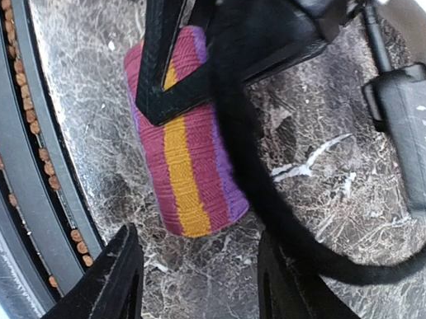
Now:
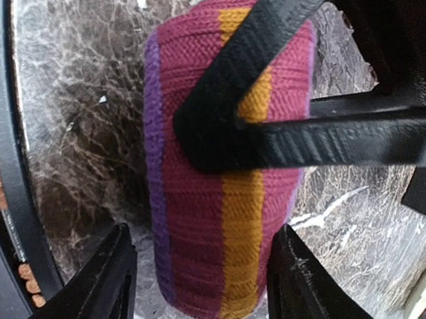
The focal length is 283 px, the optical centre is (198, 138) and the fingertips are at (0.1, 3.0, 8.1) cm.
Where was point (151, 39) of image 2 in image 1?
[122, 65]
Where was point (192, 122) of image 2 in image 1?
[140, 101]
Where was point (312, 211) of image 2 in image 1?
[292, 161]
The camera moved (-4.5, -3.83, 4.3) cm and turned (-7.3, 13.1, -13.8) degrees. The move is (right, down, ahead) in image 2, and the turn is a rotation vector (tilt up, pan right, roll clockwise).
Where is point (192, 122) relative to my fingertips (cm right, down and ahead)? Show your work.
Same point in image 1: (140, 101)
Lens distortion: small
Corrected for the turn = (140, 101) rotated by (7.3, -13.1, 13.8) degrees = (82, 37)
Disparity in x = 82 − 192 = -110 px
Pixels from centre = 82 − 198 = -116 px
Depth = (focal length × move right − pixels from centre × move ahead) / disparity = (283 × (-4.5) − (-116) × 4.3) / (-110) = (-1273.5 − (-498.8)) / (-110) = -774.7 / (-110) = 7.0 cm
Right of the camera = (x − centre x) × depth / focal length = (192 − 198) × 7.0 / 283 = -0.1 cm
Down from the camera = (y − centre y) × depth / focal length = (122 − 138) × 7.0 / 283 = -0.4 cm
From the fingertips = (right, down, depth) − fingertips = (-0.1, -0.4, 7.0) − (0.1, 3.0, 8.1) = (-0.2, -3.4, -1.1) cm
Is that point where the fingertips would close? no
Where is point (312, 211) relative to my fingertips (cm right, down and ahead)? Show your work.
Same point in image 1: (292, 161)
Lens distortion: noticeable, but triangulation still works here
Corrected for the turn = (292, 161) rotated by (7.3, -13.1, 13.8) degrees = (221, 138)
Disparity in x = 221 − 312 = -91 px
Pixels from centre = 221 − 198 = 23 px
Depth = (focal length × move right − pixels from centre × move ahead) / disparity = (283 × (-4.5) − 23 × 4.3) / (-91) = (-1273.5 − 98.9) / (-91) = -1372.4 / (-91) = 15.1 cm
Right of the camera ≈ 6.6 cm
Down from the camera ≈ 4.2 cm
From the fingertips = (right, down, depth) − fingertips = (6.6, 4.2, 15.1) − (0.1, 3.0, 8.1) = (6.5, 1.2, 7.0) cm
Is that point where the fingertips would close? no
